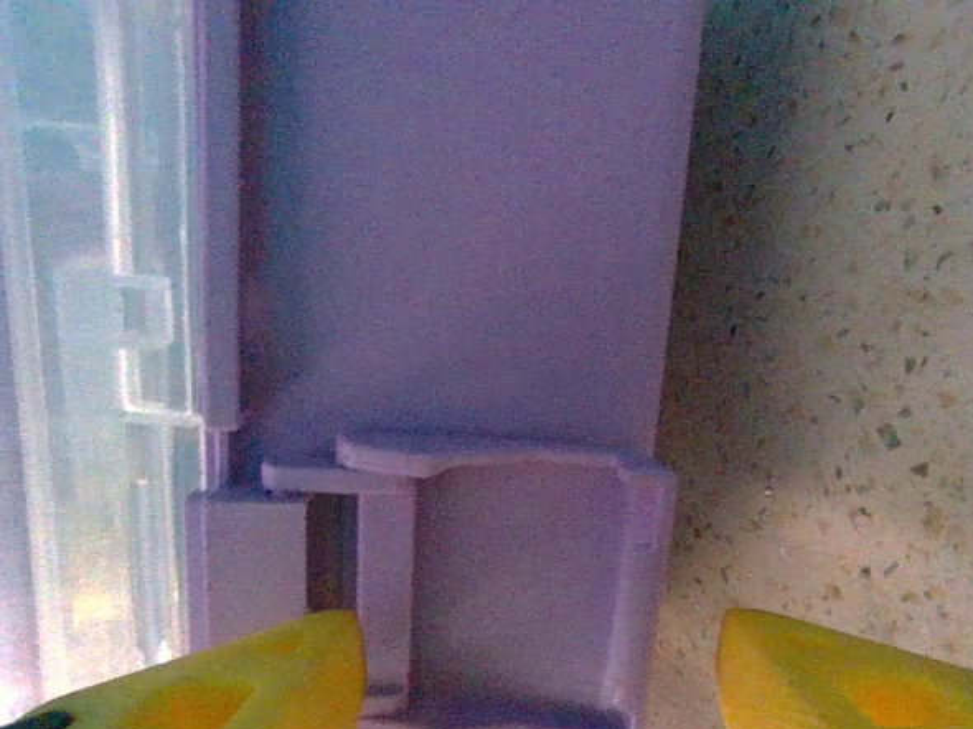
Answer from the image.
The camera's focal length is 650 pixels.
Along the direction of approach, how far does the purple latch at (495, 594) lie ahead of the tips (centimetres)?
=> 0.8 centimetres
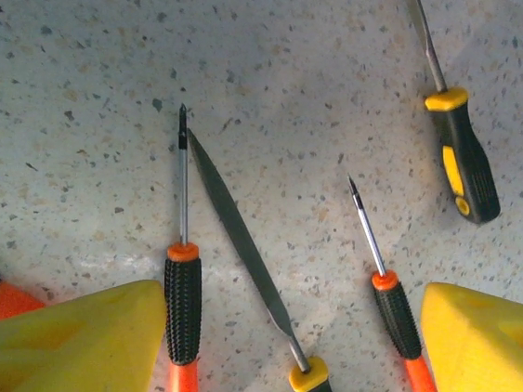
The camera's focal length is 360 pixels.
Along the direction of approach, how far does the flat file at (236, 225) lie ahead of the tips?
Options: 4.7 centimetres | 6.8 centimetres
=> 4.7 centimetres
